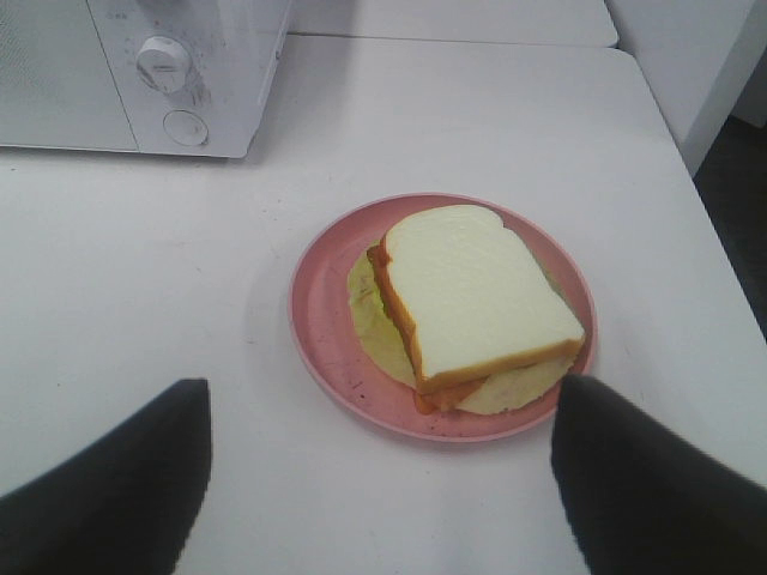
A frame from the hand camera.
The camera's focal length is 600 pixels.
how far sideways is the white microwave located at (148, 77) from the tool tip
left 16.8 cm
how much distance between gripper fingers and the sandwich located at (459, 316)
25.1 cm
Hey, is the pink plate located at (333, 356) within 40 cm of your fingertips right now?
yep
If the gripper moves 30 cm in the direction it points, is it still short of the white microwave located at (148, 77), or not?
yep
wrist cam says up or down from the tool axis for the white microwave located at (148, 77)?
up
